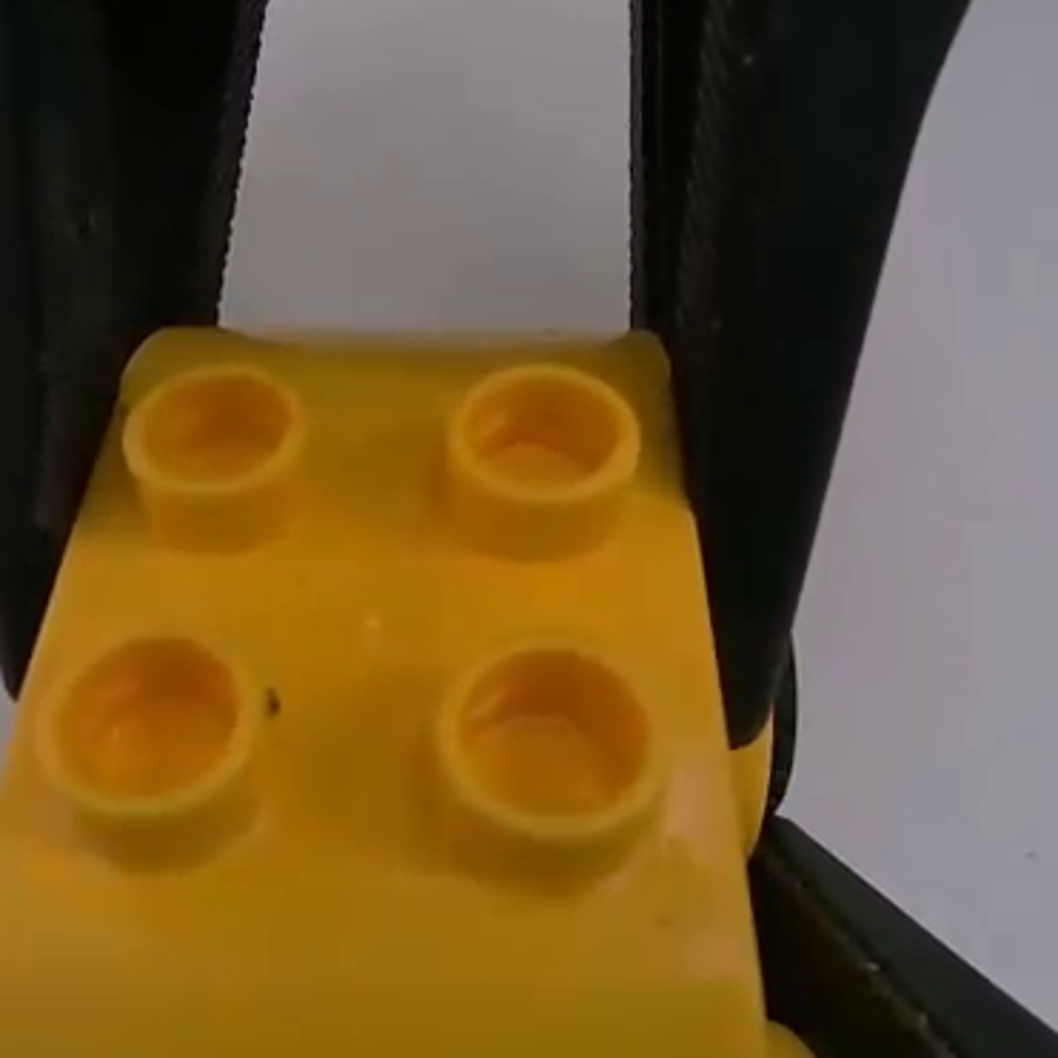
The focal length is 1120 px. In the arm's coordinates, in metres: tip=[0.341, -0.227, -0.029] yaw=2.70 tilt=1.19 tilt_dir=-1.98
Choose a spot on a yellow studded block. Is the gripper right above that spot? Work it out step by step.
Yellow studded block: at (380, 1005)
Where the gripper would land: (380, 891)
Offset right in the image ≈ 0.003 m
Offset up in the image ≈ -0.020 m
Image right, in the arm's axes = (cos(yaw), sin(yaw)) = (cos(2.70), sin(2.70)) = (-0.904, 0.427)
Image up, in the arm's axes = (-sin(yaw), cos(yaw)) = (-0.427, -0.904)
Move = offset right · image right + offset up · image up = 0.003 · (-0.904, 0.427) + (-0.020) · (-0.427, -0.904) = (0.006, 0.019) m
New position = tip + move = (0.341, -0.227) + (0.006, 0.019) = (0.347, -0.208) m
Length of the move = √(0.006² + 0.019²) = 0.01992 m
Lined up (within 0.02 m)? 0.01992 < 0.02, so yes
